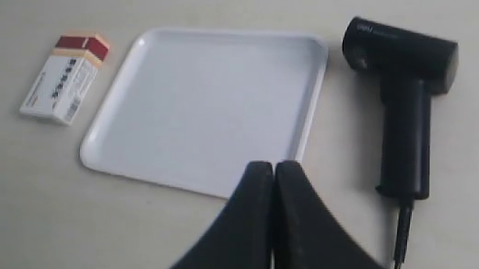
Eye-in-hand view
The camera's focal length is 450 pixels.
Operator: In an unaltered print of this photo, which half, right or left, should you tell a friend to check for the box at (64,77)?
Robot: left
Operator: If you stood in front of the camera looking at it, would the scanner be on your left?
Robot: yes
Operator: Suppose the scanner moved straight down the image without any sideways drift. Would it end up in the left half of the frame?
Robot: no
